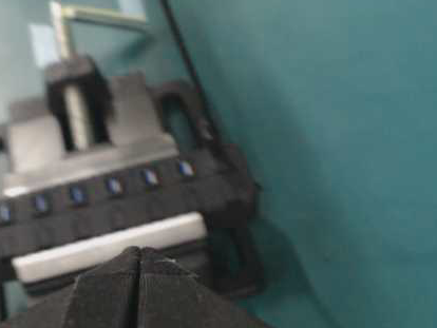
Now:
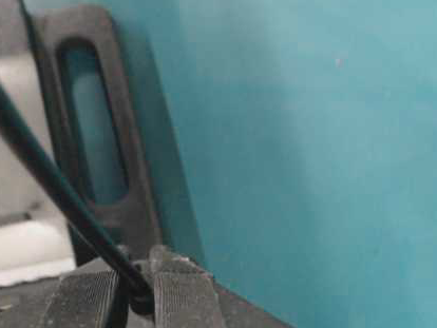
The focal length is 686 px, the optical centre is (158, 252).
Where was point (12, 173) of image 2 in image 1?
[142, 140]
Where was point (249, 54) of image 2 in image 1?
[267, 95]
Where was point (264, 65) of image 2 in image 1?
[276, 99]
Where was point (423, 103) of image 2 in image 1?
[371, 106]
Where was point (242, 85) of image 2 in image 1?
[265, 109]
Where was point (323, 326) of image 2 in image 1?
[324, 213]
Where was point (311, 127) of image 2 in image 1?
[307, 123]
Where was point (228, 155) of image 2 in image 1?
[260, 140]
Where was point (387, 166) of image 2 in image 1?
[353, 136]
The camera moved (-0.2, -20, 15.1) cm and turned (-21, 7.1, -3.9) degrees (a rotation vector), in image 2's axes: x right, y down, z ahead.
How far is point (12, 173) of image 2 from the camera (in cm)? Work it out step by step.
Same point in image 1: (142, 140)
Lens distortion: small
Corrected for the turn = (142, 140) rotated by (21, -7.1, 3.9) degrees = (65, -156)
Disparity in y = -156 - 173 = -329 px
Pixels from centre = -156 - 252 = -408 px
Depth = (focal length · move down - pixels from centre · move ahead) / disparity = (686 · (-20) - (-408) · 15.1) / (-329) = (-13720 - (-6160.8)) / (-329) = -7559.2 / (-329) = 23.0 cm
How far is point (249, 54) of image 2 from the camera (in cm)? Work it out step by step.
Same point in image 1: (267, 95)
Lens distortion: small
Corrected for the turn = (267, 95) rotated by (21, -7.1, 3.9) degrees = (213, -197)
Disparity in y = -197 - 54 = -251 px
Pixels from centre = -197 - 252 = -449 px
Depth = (focal length · move down - pixels from centre · move ahead) / disparity = (686 · (-20) - (-449) · 15.1) / (-251) = (-13720 - (-6779.9)) / (-251) = -6940.1 / (-251) = 27.6 cm
